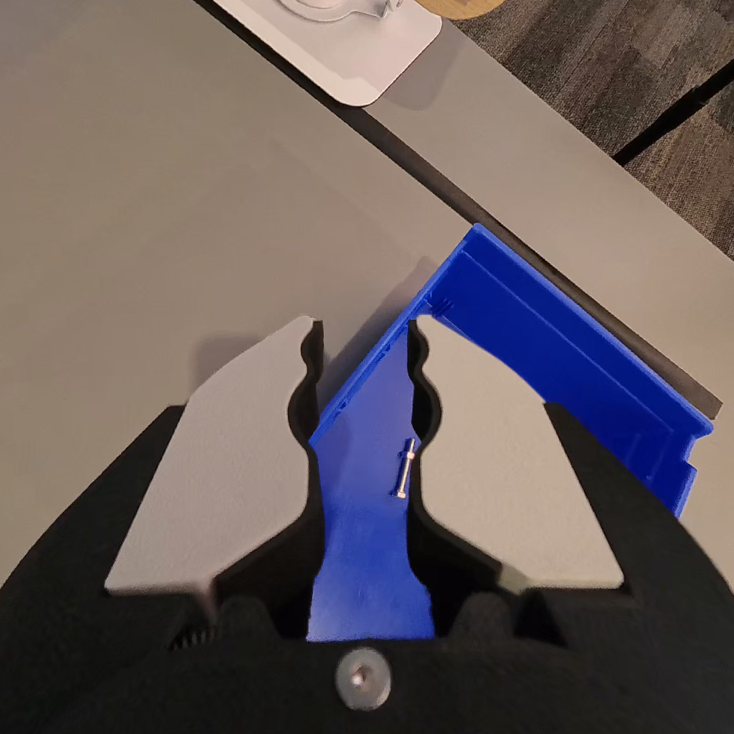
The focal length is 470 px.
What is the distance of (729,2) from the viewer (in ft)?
6.00

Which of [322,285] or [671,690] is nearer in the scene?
[671,690]

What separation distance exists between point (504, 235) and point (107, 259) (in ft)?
1.08

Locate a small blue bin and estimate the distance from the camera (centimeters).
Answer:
(557,352), 34.6 centimeters

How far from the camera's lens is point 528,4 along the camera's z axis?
1525mm

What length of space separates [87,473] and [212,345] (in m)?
0.11

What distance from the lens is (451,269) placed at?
1.121ft

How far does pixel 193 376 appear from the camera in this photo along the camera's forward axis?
0.34m

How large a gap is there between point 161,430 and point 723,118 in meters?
2.24

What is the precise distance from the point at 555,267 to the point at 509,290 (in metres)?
0.14

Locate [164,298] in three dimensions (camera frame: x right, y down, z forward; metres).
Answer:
(-0.146, -0.052, 0.341)

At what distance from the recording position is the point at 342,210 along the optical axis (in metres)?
0.39

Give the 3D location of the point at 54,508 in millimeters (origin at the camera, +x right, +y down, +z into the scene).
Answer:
(-194, 86, 300)

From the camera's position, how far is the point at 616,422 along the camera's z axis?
0.37 meters

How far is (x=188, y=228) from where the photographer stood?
13.99 inches

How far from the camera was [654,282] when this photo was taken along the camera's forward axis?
1.532 ft

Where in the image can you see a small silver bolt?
[406,466]
